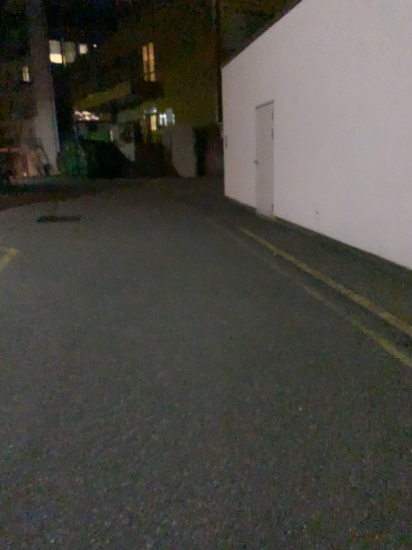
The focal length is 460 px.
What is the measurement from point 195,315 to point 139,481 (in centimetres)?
202

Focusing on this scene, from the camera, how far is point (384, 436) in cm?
230

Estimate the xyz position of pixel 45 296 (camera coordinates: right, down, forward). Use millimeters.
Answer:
(-1568, 269, 4492)

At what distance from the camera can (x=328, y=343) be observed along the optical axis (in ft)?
11.0

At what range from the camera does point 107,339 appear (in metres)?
3.49

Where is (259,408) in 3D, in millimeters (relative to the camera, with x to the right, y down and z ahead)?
(302, 770, 2537)

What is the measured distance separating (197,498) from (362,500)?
0.67 meters

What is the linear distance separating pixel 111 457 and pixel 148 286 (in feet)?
8.87

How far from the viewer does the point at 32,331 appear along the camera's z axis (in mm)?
3682

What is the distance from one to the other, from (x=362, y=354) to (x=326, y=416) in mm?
884

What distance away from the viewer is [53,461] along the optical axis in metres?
2.12

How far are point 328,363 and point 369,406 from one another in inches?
20.9

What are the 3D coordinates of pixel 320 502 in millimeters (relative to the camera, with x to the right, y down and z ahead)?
(464, 945, 1856)

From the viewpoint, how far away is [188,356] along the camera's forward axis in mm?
3180

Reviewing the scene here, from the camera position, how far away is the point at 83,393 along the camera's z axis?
8.92ft

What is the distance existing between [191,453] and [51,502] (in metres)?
0.64

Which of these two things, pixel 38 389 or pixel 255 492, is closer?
pixel 255 492

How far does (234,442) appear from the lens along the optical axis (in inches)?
88.2

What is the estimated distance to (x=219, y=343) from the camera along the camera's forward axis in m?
3.38
